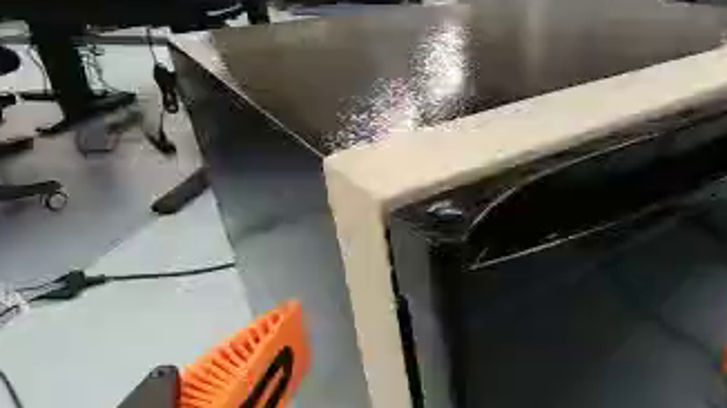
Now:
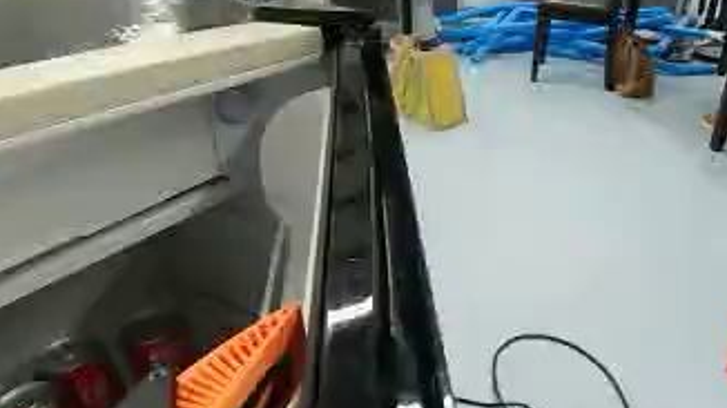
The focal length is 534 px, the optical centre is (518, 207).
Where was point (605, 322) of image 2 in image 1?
out of view
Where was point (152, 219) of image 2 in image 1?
hidden
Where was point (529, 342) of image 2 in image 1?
out of view
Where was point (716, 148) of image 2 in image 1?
out of view
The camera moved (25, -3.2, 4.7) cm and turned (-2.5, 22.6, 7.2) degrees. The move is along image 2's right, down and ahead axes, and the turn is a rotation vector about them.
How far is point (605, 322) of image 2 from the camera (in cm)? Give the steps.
Match in image 1: out of view, so can't triangulate
Depth ≈ 136.3 cm
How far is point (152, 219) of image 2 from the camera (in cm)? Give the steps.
Match in image 1: hidden, so can't triangulate
Depth ≈ 45.7 cm
